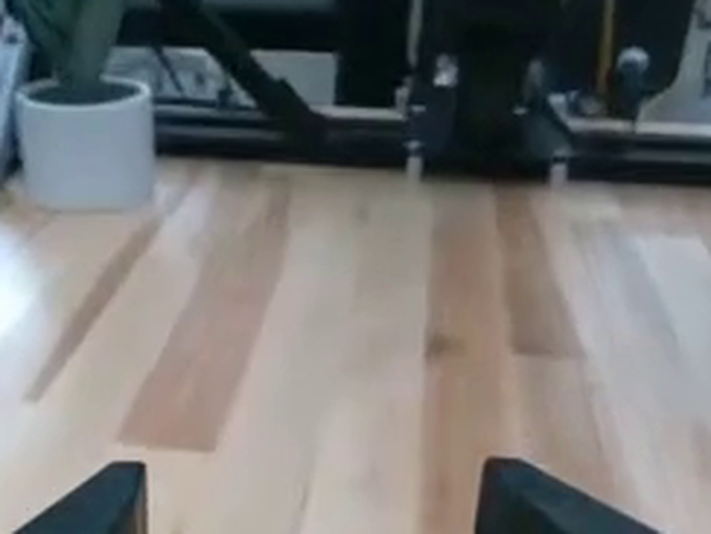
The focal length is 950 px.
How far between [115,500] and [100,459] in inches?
12.21

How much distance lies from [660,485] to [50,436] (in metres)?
0.253

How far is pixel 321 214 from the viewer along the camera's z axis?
64.6cm

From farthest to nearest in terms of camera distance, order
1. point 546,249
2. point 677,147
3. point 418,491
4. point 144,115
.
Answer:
point 677,147 → point 144,115 → point 546,249 → point 418,491

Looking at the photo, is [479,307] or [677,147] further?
[677,147]

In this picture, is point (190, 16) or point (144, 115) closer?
point (144, 115)

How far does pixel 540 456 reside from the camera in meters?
0.408

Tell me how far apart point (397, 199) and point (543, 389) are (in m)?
0.254

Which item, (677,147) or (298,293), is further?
(677,147)

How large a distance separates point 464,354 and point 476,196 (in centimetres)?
23.2

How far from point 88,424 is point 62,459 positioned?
0.028 metres

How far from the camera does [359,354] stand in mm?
477

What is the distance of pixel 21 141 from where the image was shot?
2.285ft

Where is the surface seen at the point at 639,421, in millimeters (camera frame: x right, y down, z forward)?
(124, 69, 437)

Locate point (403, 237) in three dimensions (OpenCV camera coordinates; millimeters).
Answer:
(28, -17, 619)

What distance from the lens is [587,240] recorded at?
0.627 meters

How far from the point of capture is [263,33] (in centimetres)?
135.3

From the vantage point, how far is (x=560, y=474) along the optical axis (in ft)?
1.305

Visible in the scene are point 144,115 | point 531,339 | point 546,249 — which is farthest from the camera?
point 144,115

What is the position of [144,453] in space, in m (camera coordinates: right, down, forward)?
(-0.089, 0.079, 0.389)

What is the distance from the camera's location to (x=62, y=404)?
42.0cm

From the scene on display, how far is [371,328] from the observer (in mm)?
503

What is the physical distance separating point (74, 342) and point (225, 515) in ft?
0.518
